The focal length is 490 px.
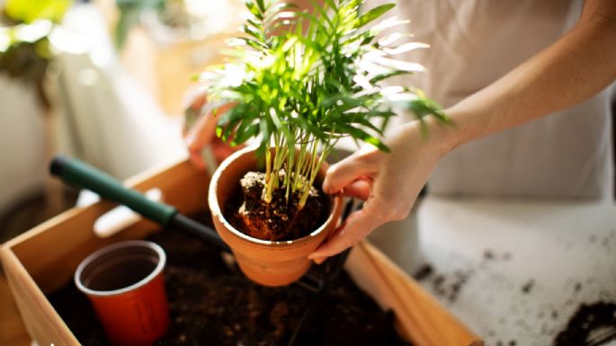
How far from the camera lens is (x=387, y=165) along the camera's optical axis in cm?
61

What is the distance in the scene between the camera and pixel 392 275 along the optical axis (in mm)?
774

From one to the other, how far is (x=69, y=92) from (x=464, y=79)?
1406mm

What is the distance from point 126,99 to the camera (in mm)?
1692

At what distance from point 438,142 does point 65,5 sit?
1.26 meters

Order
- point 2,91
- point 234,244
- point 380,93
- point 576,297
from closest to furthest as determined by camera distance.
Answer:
point 380,93 → point 234,244 → point 576,297 → point 2,91

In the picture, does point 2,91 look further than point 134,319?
Yes

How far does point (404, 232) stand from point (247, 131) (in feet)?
1.57

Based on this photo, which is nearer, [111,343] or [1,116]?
[111,343]

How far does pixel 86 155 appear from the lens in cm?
190

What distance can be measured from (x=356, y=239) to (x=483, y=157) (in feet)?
1.90

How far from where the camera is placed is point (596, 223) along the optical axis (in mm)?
1037

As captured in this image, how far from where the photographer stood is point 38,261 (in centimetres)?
83

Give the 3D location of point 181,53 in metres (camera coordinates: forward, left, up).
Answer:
(1.62, 0.42, 0.39)

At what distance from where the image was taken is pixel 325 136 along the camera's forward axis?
0.54 meters

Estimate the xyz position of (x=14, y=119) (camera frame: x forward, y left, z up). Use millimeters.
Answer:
(1821, 1089, 200)

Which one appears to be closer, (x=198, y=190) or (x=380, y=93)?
(x=380, y=93)

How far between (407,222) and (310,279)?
0.22 m

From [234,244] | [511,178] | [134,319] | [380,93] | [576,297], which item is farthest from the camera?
[511,178]

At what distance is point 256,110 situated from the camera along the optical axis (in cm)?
51

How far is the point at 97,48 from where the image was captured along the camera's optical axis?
1.67m

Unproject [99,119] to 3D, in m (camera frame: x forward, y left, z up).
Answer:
(1.76, 0.75, 0.19)

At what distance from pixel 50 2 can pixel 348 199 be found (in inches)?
43.3
